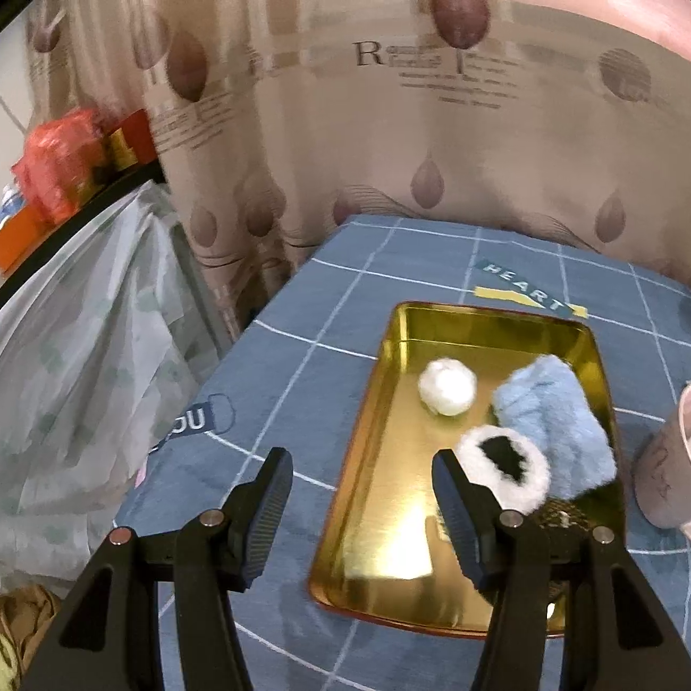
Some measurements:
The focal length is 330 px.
Query: I need the width of the white cotton ball at (x=447, y=385). Answer in m. Answer in JSON.
Result: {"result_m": 0.044}
Query: Estimate the camera's range to the gold tin tray. Answer in m. Answer in JSON.
Result: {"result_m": 0.182}
